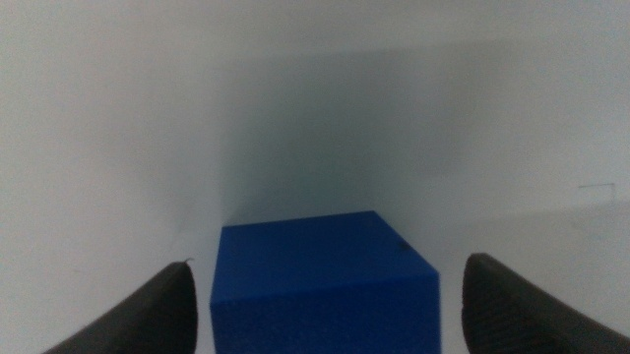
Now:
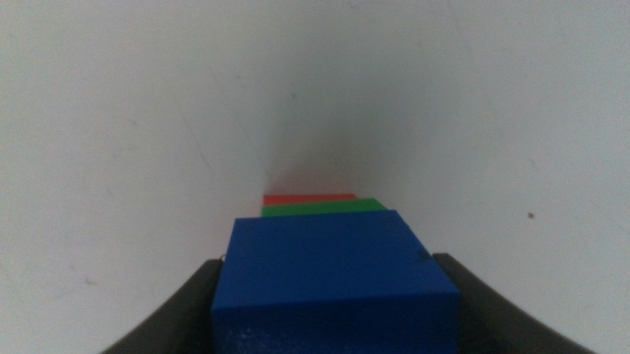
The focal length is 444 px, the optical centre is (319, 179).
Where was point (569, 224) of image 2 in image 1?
out of view
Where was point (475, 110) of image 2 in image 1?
out of view
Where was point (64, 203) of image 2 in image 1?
out of view
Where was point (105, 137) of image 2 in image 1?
out of view
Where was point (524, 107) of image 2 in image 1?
out of view
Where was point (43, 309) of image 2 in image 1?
out of view
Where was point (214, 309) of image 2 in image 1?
on the gripper
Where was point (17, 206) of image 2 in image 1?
out of view
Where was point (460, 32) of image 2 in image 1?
out of view
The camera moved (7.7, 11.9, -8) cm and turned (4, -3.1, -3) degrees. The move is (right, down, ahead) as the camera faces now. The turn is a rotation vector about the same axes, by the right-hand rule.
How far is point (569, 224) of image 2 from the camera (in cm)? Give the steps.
In image 1: out of view, so can't triangulate
Depth ≈ 25.3 cm
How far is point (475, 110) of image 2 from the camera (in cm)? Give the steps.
In image 1: out of view, so can't triangulate
Depth ≈ 24.1 cm
